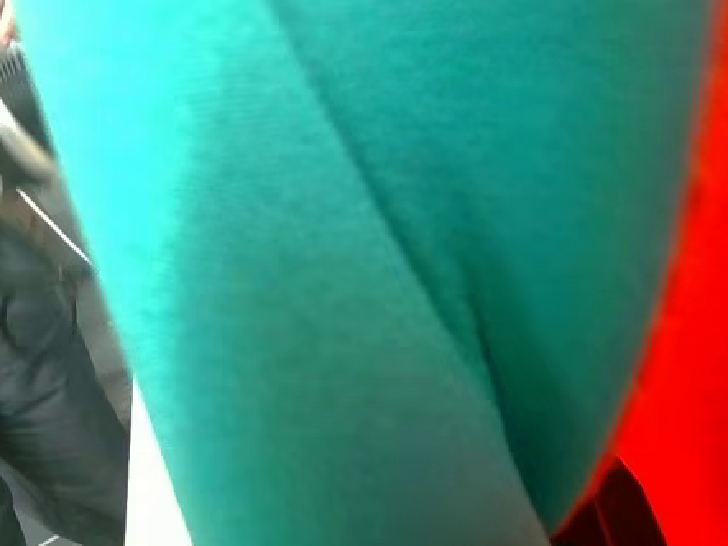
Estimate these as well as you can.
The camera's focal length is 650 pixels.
What is the Euclidean distance between point (x=554, y=384) and point (x=633, y=540)? Report lengths in centimetres. No need to be exact. Answer: About 2 centimetres.
Depth to point (x=556, y=523), please. Report lengths in centimetres. No need to be exact. Answer: About 7 centimetres.
Point (x=102, y=259) from point (x=183, y=239), distance? Report lengths in centimetres. No need to be exact. Answer: About 1 centimetre.
Is point (x=722, y=541) less than 5.2 centimetres out from the lens? Answer: No.
